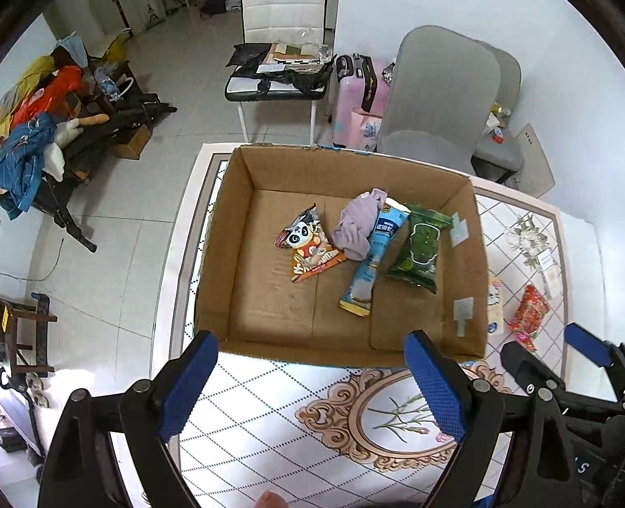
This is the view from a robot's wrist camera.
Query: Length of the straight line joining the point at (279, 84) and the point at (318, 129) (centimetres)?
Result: Roughly 48.2 centimetres in a straight line.
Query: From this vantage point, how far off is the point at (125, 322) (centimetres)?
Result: Roughly 100.2 centimetres.
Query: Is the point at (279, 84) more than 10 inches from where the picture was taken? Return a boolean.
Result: True
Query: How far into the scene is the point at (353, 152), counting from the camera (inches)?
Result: I'd estimate 12.0 inches.
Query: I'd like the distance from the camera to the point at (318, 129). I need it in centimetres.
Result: Close to 134.1 centimetres.
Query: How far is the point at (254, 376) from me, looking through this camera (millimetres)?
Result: 329 millimetres from the camera.
